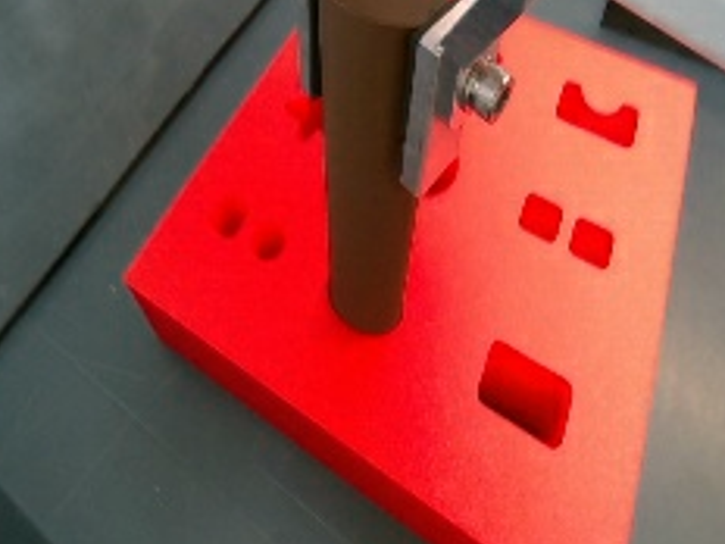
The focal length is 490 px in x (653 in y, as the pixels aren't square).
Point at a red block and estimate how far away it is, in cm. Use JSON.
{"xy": [267, 279], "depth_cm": 23.4}
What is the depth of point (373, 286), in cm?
19.3
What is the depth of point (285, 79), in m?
0.294
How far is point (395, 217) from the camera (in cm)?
16.8
